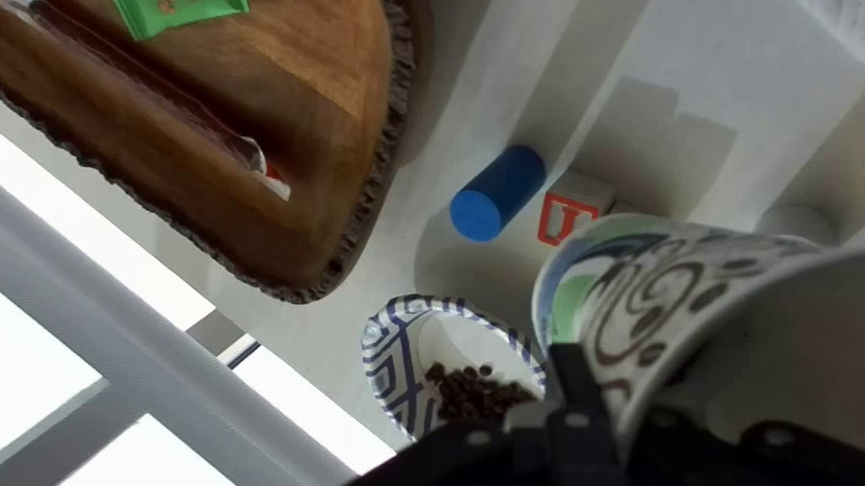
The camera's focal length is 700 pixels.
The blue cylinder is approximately 2.7 centimeters in width.
